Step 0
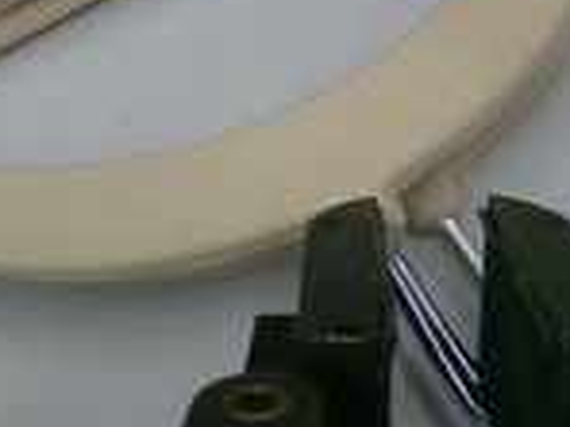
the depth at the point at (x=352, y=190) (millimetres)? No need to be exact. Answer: 97 mm
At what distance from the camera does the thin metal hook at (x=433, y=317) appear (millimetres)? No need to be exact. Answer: 95 mm
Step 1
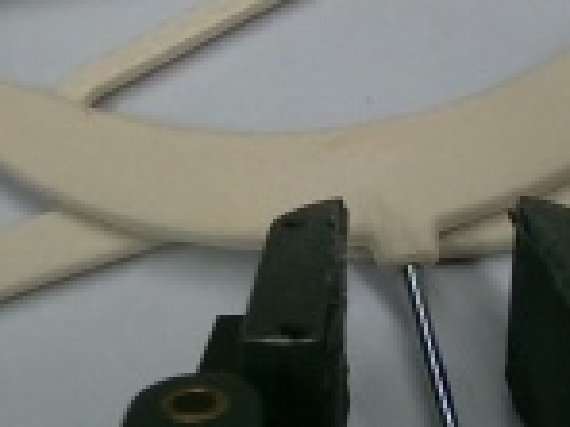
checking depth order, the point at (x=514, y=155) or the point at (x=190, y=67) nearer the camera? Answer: the point at (x=514, y=155)
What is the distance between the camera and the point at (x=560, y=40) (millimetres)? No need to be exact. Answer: 134 mm
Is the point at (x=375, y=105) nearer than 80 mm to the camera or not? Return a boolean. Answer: false
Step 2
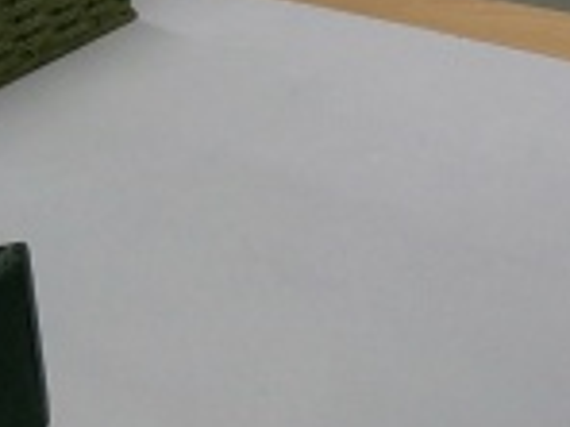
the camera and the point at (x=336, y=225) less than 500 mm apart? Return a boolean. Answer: true
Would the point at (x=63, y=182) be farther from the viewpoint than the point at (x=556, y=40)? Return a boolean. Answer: false
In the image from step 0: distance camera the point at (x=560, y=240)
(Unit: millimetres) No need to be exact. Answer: 84 mm
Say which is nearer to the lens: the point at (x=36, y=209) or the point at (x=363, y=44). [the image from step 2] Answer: the point at (x=36, y=209)
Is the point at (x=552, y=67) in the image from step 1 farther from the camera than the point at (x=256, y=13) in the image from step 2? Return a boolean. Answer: false
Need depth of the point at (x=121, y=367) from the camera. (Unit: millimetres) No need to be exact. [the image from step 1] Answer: 117 mm
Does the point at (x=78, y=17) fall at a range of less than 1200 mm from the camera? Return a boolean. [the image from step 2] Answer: true
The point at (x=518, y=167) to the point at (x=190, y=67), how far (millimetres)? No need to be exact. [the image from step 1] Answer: 57 mm
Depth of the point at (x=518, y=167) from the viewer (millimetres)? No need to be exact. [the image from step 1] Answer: 115 mm
